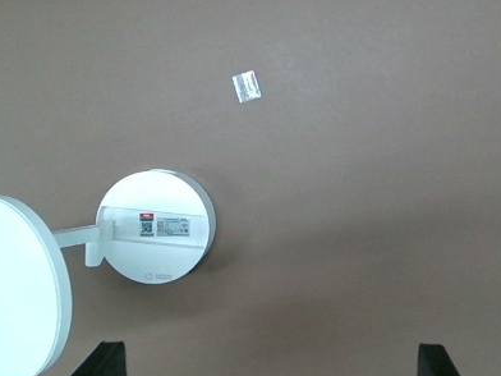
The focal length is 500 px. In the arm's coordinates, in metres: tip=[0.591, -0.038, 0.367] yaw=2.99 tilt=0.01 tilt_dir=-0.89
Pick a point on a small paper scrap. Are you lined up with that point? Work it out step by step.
Small paper scrap: pixel (247, 88)
Going straight down, the gripper lands at: (299, 198)
Gap right in the image: about -0.055 m
Gap up in the image: about 0.119 m
Image right, in the arm's axes = (cos(yaw), sin(yaw)) = (cos(2.99), sin(2.99)) = (-0.989, 0.151)
Image up, in the arm's axes = (-sin(yaw), cos(yaw)) = (-0.151, -0.989)
Move = gap right * image right + gap up * image up = -0.055 * (-0.989, 0.151) + 0.119 * (-0.151, -0.989) = (0.036, -0.126) m
New position = tip + move = (0.591, -0.038) + (0.036, -0.126) = (0.627, -0.164) m
Distance to move = sqrt(0.036^2 + (-0.126)^2) = 0.131 m
Lined up (within 0.02 m)? 0.131 >= 0.02, so no
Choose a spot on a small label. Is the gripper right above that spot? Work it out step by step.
Small label: pixel (168, 227)
Going straight down, the gripper lands at: (299, 198)
Gap right in the image: about -0.136 m
Gap up in the image: about -0.023 m
Image right, in the arm's axes = (cos(yaw), sin(yaw)) = (cos(2.99), sin(2.99)) = (-0.989, 0.151)
Image up, in the arm's axes = (-sin(yaw), cos(yaw)) = (-0.151, -0.989)
Move = gap right * image right + gap up * image up = -0.136 * (-0.989, 0.151) + (-0.023) * (-0.151, -0.989) = (0.138, 0.002) m
New position = tip + move = (0.591, -0.038) + (0.138, 0.002) = (0.729, -0.036) m
Distance to move = sqrt(0.138^2 + 0.002^2) = 0.138 m
Lined up (within 0.02 m)? 0.138 >= 0.02, so no
